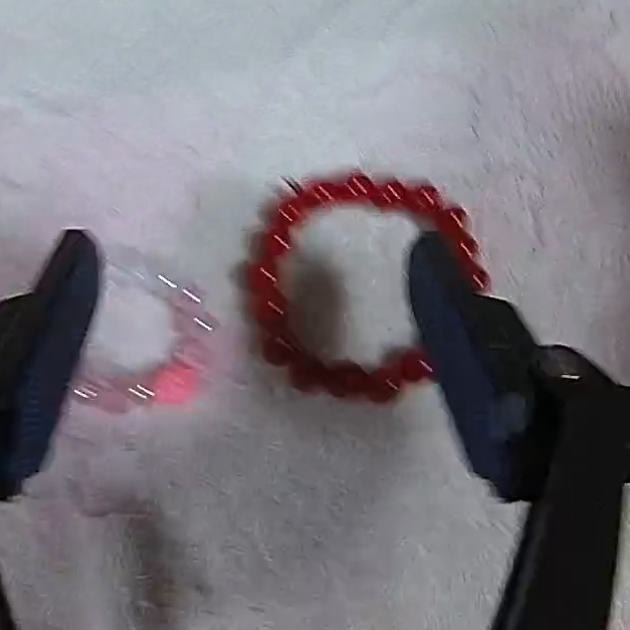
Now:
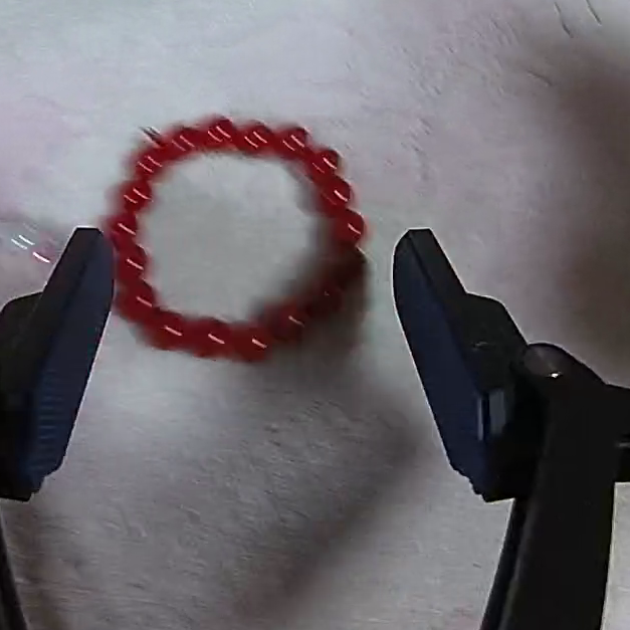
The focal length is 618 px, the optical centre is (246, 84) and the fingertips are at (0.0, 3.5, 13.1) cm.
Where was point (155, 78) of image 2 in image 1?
[292, 129]
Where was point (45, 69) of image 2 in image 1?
[181, 113]
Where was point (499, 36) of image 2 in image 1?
[604, 100]
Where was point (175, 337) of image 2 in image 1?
[314, 379]
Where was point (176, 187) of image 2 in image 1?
[315, 236]
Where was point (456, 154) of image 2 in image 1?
[566, 213]
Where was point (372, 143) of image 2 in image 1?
[493, 201]
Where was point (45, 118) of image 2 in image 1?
[183, 161]
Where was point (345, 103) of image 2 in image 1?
[469, 162]
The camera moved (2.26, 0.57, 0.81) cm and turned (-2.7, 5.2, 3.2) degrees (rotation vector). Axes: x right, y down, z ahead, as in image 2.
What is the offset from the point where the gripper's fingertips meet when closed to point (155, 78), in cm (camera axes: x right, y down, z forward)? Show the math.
Same point in image 1: (292, 129)
Lens distortion: small
With the camera's turn undone = (292, 129) rotated by (2.7, -5.2, -3.2) degrees = (237, 99)
Shift in x = 237 - 155 = 82 px
Pixels from centre = 237 - 246 = -9 px
Depth = (focal length × move right - pixels from centre × move ahead) / shift = (618 × 2.26 - (-9) × 0.81) / 82 = (1396.68 - (-7.29)) / 82 = 1403.97 / 82 = 17.1 cm
Right of the camera = (x - centre x) × depth / focal length = (155 - 246) × 17.1 / 618 = -2.5 cm
Down from the camera = (y - centre y) × depth / focal length = (78 - 84) × 17.1 / 618 = -0.2 cm
Offset = (right, down, depth) - fingertips = (-2.5, -0.2, 17.1) - (0.0, 3.5, 13.1) = (-2.5, -3.7, 4.0) cm
Would the fingertips close on that exact spot? no
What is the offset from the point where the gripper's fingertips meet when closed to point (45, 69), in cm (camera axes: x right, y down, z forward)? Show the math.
Same point in image 1: (181, 113)
Lens distortion: too large to triangulate
Depth ≈ 17.2 cm
Right of the camera ≈ -5.8 cm
Down from the camera ≈ -0.4 cm
Offset = (right, down, depth) - fingertips = (-5.8, -0.4, 17.2) - (0.0, 3.5, 13.1) = (-5.8, -3.9, 4.1) cm
Would the fingertips close on that exact spot? no
